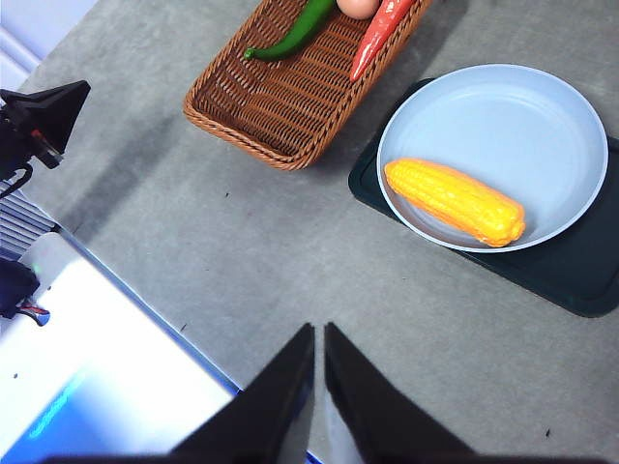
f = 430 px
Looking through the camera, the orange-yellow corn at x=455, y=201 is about 15 in away.
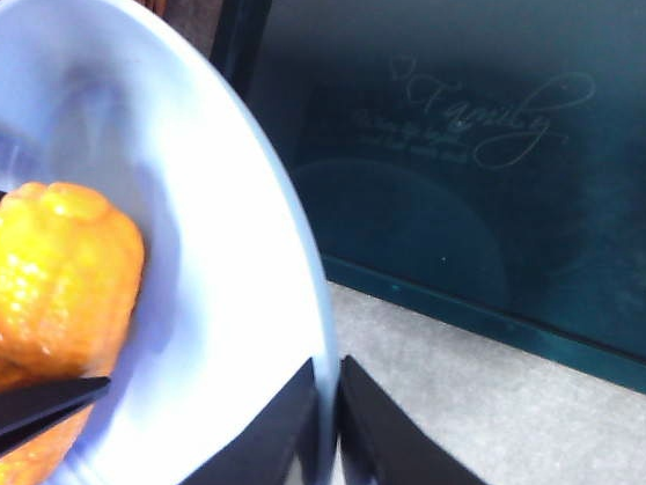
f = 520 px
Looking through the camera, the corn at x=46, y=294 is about 6 in away.
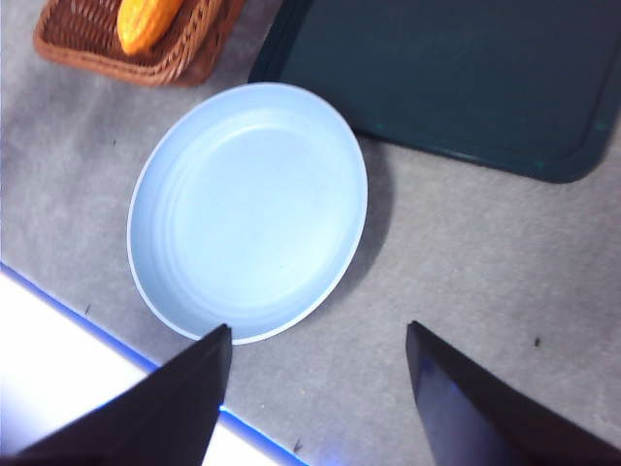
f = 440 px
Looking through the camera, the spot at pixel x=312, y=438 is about 11 in away.
